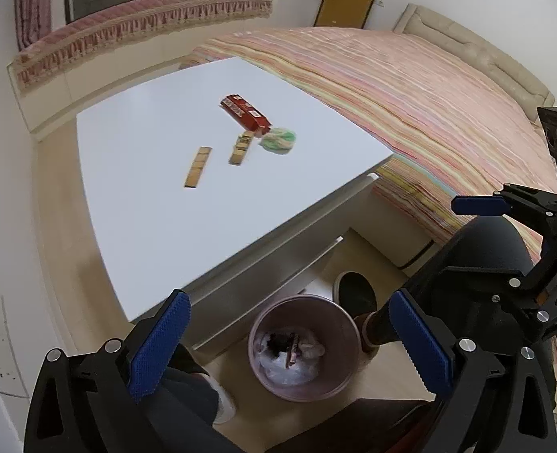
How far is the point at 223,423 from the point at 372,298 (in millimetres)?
518

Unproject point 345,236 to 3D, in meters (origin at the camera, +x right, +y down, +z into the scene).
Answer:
(0.209, 0.030, 0.745)

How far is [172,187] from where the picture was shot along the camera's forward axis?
0.22 m

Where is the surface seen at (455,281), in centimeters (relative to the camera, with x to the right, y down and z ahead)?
(10.3, 3.3, 11.5)

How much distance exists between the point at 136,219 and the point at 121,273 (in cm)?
5.2

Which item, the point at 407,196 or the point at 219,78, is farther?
the point at 407,196

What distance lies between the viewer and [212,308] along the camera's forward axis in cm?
25.2

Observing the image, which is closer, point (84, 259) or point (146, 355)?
point (146, 355)

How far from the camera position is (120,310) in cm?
57.6

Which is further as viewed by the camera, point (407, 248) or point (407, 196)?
point (407, 248)

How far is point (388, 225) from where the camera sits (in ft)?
1.87

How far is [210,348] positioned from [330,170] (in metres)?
0.39

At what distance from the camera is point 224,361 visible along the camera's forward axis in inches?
21.27

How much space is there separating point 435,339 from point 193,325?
0.25 m

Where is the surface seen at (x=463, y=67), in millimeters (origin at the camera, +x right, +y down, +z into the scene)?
(1387, -1216, 1172)

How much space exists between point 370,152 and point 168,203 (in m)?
0.24

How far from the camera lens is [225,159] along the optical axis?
0.25 meters

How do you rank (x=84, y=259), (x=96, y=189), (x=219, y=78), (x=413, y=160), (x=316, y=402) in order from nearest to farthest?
(x=96, y=189) → (x=219, y=78) → (x=413, y=160) → (x=316, y=402) → (x=84, y=259)

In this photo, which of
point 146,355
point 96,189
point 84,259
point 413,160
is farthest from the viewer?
point 84,259

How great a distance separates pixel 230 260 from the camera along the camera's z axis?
0.19 m

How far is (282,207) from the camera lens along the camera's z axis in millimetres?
219

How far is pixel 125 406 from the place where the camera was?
0.136ft

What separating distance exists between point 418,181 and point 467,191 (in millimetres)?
122
